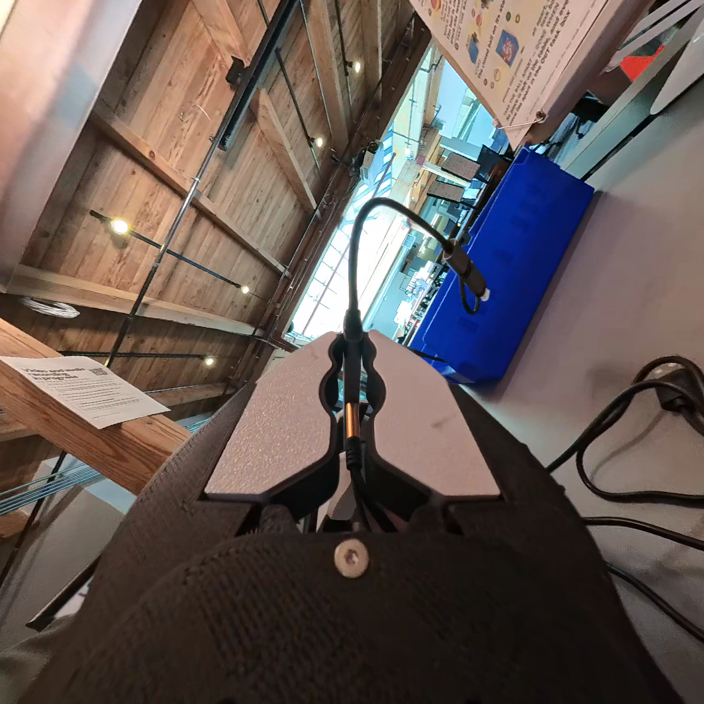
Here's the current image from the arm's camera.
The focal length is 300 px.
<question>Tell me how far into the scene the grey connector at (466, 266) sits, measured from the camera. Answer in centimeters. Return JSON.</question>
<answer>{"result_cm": 16.6}</answer>
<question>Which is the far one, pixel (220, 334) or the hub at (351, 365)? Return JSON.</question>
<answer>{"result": "pixel (220, 334)"}</answer>
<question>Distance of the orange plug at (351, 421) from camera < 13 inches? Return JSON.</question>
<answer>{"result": true}</answer>
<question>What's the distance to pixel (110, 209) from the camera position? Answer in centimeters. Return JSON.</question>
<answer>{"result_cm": 249.0}</answer>
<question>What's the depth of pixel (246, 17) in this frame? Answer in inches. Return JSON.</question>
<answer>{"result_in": 109.0}</answer>
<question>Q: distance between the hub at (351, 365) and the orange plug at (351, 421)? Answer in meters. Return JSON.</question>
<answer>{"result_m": 0.028}</answer>
